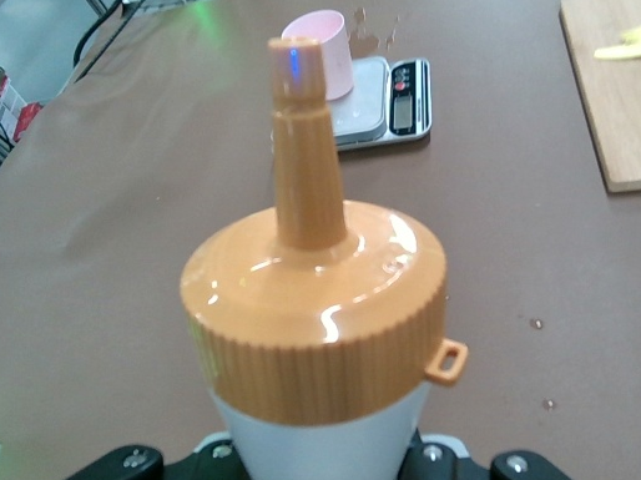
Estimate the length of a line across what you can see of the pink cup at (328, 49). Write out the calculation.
Actual span ≈ 9.4 cm
Edges: (304, 15), (352, 81)
Apparent span = √((352 − 304)² + (81 − 15)²) = 82 px
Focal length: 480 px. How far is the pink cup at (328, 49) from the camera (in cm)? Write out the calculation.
Distance = focal length × actual span / apparent span = 480 × 9.4 / 82 = 55.0 cm
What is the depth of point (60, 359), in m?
0.527
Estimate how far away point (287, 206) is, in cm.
8.8
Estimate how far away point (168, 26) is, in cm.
92.6
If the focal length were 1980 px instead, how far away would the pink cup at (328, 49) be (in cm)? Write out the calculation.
Distance = focal length × actual span / apparent span = 1980 × 9.4 / 82 = 227.0 cm
